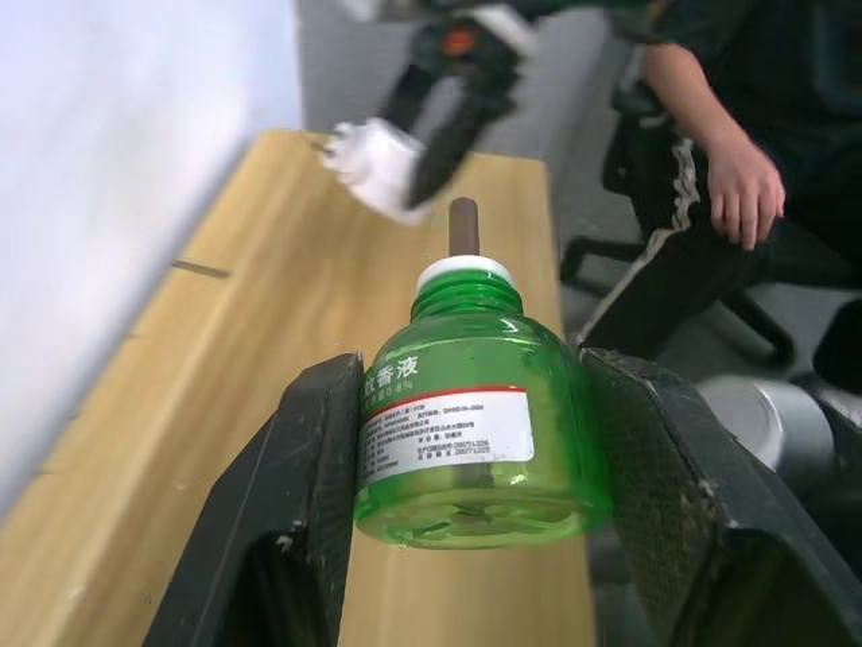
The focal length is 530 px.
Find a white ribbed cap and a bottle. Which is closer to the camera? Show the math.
White ribbed cap: at (453, 263), depth ≈ 10.3 cm
Bottle: at (480, 457), depth ≈ 7.2 cm
Comparison: 7.2 < 10.3
Closer to the camera: bottle
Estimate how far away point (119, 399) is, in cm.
31.5
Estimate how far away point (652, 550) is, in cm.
6.9
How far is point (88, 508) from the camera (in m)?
0.270
